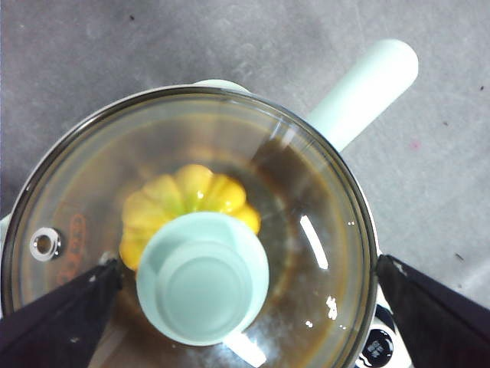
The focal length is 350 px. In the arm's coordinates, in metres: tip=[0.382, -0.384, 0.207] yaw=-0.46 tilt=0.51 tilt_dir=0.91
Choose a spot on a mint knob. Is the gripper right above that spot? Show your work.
Mint knob: pixel (202, 276)
Where the gripper would land: (253, 268)
Error right in the image ≈ -0.017 m
Error up in the image ≈ -0.001 m
Image right, in the arm's axes = (cos(yaw), sin(yaw)) = (cos(-0.46), sin(-0.46)) = (0.896, -0.444)
Image up, in the arm's axes = (-sin(yaw), cos(yaw)) = (0.444, 0.896)
Move = error right · image right + error up · image up = -0.017 · (0.896, -0.444) + (-0.001) · (0.444, 0.896) = (-0.016, 0.007) m
Goal = tip + move = (0.382, -0.384) + (-0.016, 0.007) = (0.366, -0.377) m
Distance to move = √((-0.016)² + 0.007²) = 0.017 m
Lined up (within 0.02 m)? 0.017 < 0.02, so yes
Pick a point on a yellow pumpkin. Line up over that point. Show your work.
Yellow pumpkin: pixel (191, 195)
Where the gripper would land: (253, 268)
Error right in the image ≈ -0.024 m
Error up in the image ≈ 0.028 m
Image right, in the arm's axes = (cos(yaw), sin(yaw)) = (cos(-0.46), sin(-0.46)) = (0.896, -0.444)
Image up, in the arm's axes = (-sin(yaw), cos(yaw)) = (0.444, 0.896)
Move = error right · image right + error up · image up = -0.024 · (0.896, -0.444) + 0.028 · (0.444, 0.896) = (-0.009, 0.036) m
Goal = tip + move = (0.382, -0.384) + (-0.009, 0.036) = (0.373, -0.348) m
Distance to move = √((-0.009)² + 0.036²) = 0.037 m
Lined up to begin with (within 0.02 m)? 0.037 ≥ 0.02, so no
